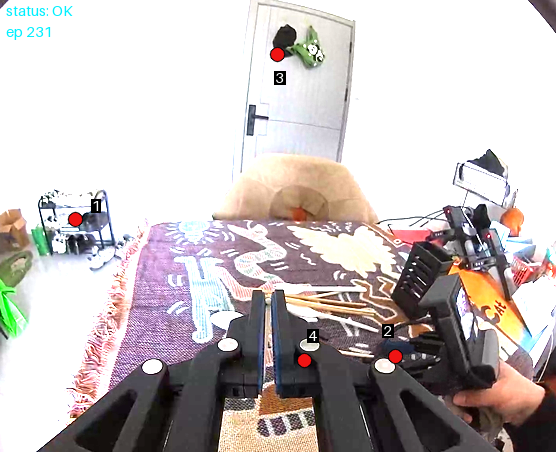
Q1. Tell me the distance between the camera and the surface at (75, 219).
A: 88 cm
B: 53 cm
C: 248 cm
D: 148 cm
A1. D

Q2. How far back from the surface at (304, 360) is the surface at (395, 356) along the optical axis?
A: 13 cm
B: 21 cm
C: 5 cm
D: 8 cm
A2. B

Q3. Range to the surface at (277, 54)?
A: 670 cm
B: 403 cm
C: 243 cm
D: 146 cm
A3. D

